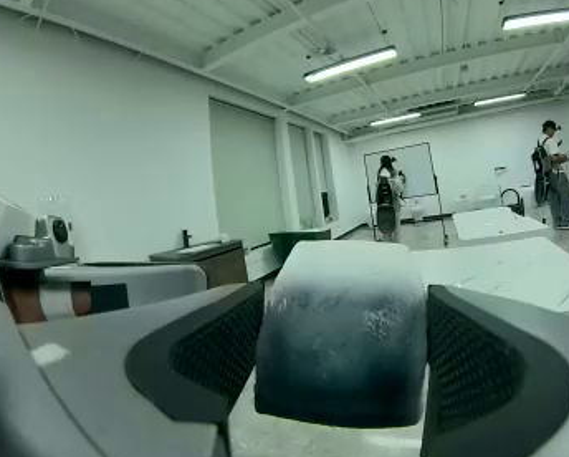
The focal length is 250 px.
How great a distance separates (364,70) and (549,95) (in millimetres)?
3967

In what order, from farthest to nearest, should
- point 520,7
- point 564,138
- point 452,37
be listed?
point 564,138
point 452,37
point 520,7

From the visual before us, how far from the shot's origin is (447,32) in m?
1.962

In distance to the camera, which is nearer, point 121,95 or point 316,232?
point 121,95

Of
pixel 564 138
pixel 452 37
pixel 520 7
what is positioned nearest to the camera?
pixel 520 7

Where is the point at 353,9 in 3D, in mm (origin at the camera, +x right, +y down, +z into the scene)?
(567, -2105, 1759)

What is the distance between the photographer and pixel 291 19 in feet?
5.775

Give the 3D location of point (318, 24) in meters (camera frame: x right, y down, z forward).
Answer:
(0.252, -2.093, 2.028)

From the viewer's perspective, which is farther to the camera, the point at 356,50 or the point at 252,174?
the point at 252,174

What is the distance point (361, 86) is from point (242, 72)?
5.962 feet

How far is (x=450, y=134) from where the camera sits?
13.383 ft

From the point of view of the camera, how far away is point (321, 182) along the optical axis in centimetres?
502.4

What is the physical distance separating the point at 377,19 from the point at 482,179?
391.4cm

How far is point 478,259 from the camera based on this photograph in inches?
33.50

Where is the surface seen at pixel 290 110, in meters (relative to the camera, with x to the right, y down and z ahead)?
(0.038, -2.087, 4.155)

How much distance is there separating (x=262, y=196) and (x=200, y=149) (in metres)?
1.327

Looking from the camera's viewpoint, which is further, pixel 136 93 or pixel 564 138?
pixel 564 138

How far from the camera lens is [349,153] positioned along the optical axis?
5215 millimetres

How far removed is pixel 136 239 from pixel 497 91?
19.808 feet

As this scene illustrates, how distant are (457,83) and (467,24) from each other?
2.012 meters

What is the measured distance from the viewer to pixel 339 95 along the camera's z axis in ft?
12.800

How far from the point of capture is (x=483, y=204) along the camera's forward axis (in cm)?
405.9

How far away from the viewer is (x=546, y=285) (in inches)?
19.34
